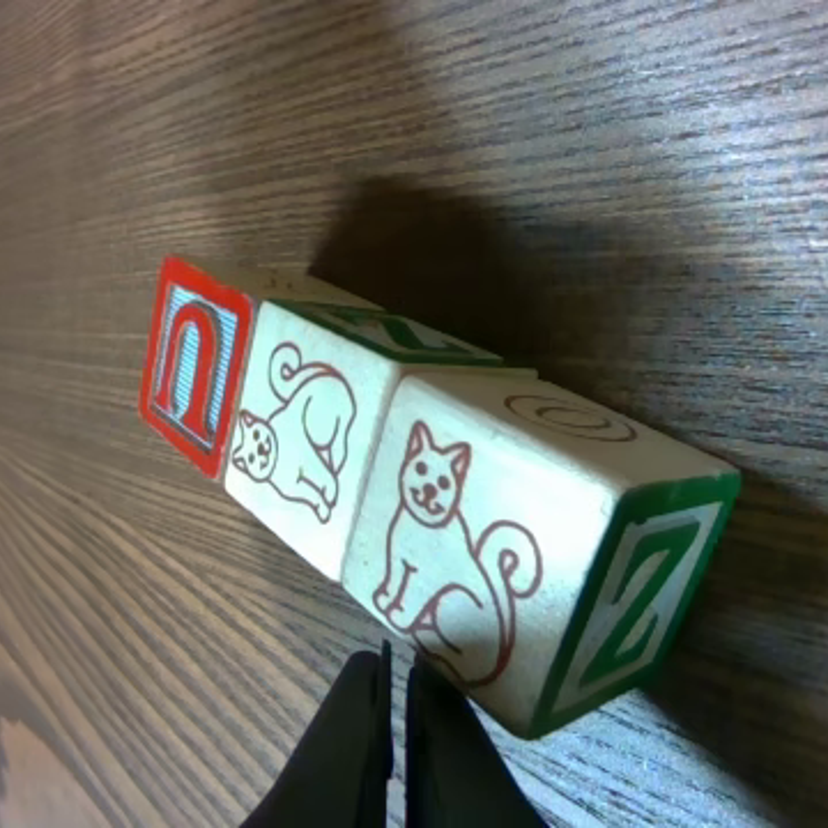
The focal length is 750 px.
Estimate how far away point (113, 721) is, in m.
0.212
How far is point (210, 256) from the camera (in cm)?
17.2
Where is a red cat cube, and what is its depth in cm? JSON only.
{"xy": [539, 525], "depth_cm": 7.3}
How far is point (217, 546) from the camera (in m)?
0.171
